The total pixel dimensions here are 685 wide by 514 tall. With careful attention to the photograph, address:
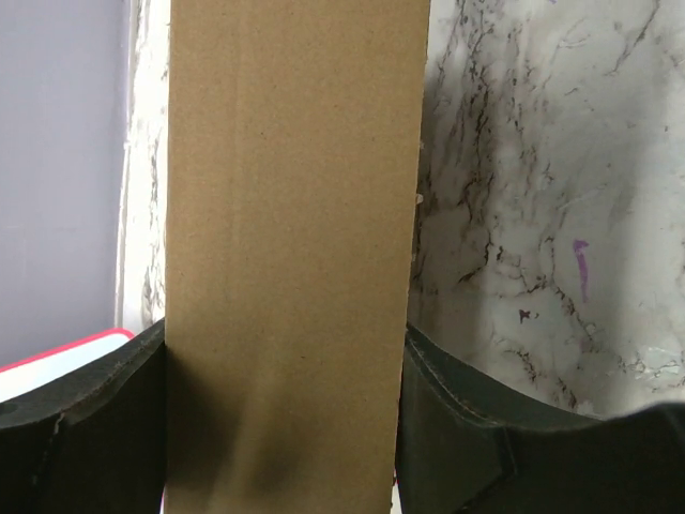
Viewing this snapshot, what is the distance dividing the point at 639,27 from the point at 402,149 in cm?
14.9

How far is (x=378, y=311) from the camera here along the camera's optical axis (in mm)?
106

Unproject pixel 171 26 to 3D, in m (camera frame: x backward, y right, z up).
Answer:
(-0.099, -0.038, 0.051)

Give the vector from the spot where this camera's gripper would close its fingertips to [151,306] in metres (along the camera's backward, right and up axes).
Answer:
(-0.368, -0.200, -0.037)

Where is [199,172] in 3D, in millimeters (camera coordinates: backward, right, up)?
(-101, -32, 19)

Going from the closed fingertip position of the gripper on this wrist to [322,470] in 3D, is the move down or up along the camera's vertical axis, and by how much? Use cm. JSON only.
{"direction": "down", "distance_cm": 3.1}

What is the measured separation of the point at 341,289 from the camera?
0.345 ft

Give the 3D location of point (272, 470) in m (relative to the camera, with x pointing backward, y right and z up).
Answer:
(-0.109, -0.017, -0.051)

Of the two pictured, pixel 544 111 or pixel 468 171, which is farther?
pixel 468 171

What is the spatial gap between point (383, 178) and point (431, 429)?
53 millimetres

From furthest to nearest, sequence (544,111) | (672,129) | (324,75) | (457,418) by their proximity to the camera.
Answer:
(544,111) → (672,129) → (324,75) → (457,418)

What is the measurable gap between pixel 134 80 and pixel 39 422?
56.0 cm

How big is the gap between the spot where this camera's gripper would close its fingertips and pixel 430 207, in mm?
137

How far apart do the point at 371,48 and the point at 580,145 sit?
0.14 m

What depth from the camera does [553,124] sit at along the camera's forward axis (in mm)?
212

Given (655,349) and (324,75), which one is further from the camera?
(655,349)

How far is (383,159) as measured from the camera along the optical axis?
0.338 feet

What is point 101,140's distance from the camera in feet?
1.81

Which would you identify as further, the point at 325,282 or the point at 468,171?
the point at 468,171

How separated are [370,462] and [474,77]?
0.20 m

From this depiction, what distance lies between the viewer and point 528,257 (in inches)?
8.74

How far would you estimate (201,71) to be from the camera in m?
0.10

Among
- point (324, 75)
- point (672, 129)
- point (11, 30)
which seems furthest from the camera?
point (11, 30)

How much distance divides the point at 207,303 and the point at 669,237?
176 mm

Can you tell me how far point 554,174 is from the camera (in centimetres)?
21.3

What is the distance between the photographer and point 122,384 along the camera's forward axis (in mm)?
84

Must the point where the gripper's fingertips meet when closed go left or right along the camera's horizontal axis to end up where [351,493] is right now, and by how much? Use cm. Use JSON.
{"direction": "right", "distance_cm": 2.2}
